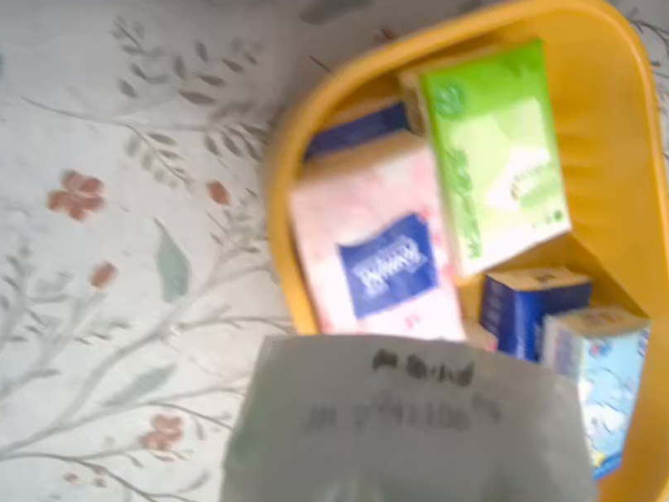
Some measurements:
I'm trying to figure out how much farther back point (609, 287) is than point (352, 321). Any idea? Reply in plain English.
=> Roughly 3.1 inches farther from the camera.
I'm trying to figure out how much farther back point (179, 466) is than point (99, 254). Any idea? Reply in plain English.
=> Roughly 1.3 inches farther from the camera.
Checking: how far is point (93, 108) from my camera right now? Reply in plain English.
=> Maybe 8.0 inches.
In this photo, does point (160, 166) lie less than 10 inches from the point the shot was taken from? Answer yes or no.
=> Yes
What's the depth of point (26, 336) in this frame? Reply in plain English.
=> Looks like 8.6 inches.
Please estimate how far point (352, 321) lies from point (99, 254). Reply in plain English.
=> ~3.9 inches
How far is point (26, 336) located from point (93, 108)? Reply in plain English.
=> Approximately 3.2 inches.
